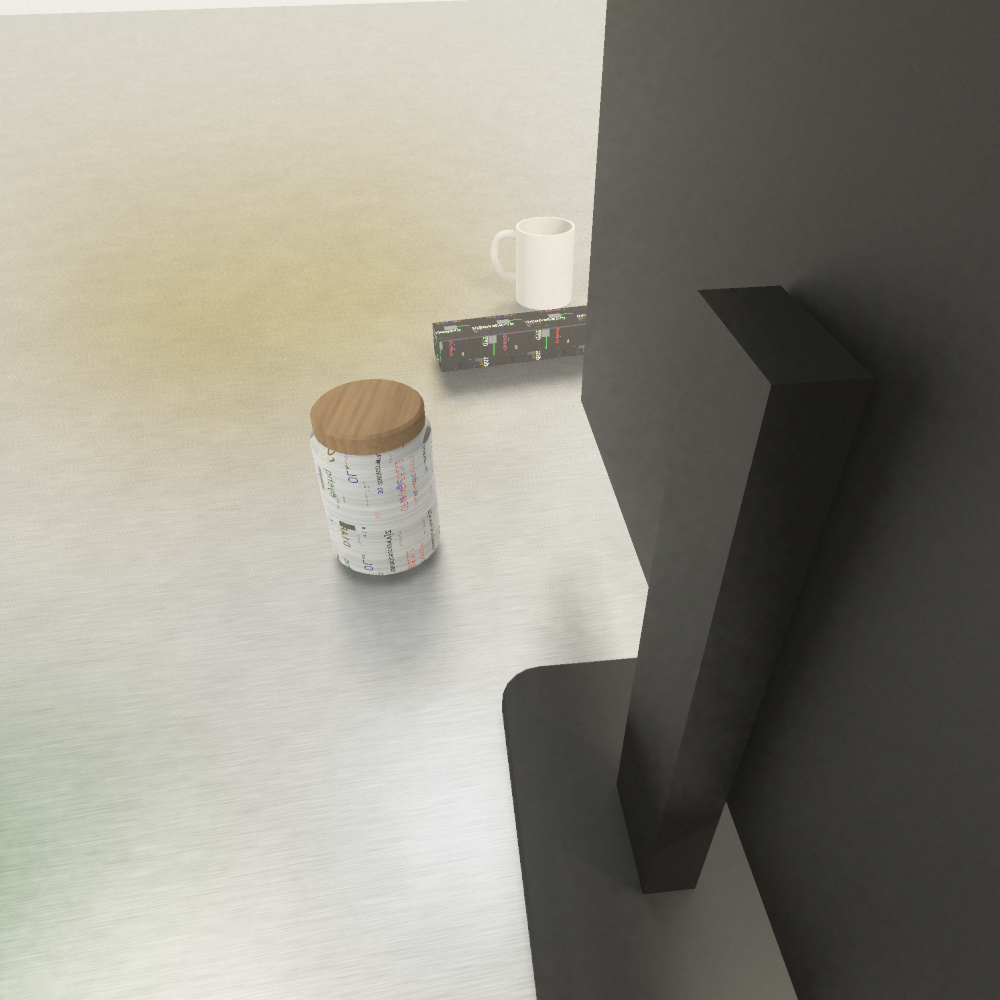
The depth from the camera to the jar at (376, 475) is 45.5 cm.
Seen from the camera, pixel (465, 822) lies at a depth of 37.4 cm.
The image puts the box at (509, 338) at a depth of 74.1 cm.
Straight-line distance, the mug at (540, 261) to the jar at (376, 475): 46.9 cm.
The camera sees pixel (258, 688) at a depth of 44.2 cm.
